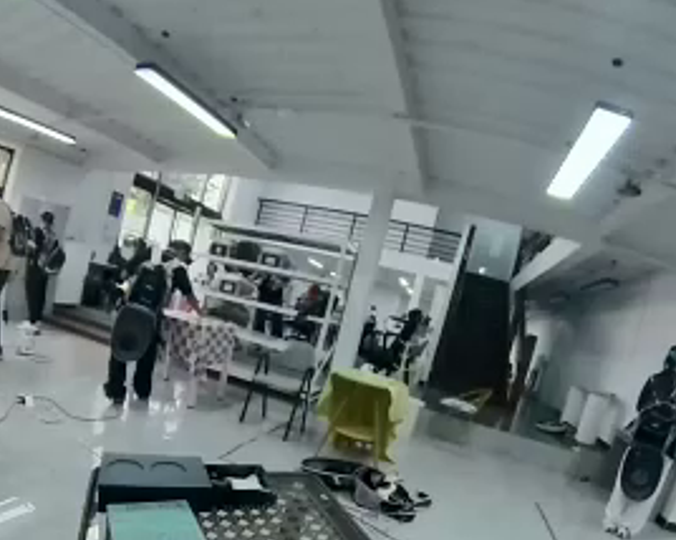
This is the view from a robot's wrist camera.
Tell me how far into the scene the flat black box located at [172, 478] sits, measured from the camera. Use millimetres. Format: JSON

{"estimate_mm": 709}

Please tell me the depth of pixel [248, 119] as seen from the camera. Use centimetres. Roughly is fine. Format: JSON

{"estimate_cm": 407}

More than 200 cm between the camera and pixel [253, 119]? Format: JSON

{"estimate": true}

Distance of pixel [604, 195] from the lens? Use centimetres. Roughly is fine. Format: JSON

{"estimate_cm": 331}

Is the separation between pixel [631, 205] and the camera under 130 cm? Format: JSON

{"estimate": false}

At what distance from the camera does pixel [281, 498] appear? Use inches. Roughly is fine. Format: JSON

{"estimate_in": 34}

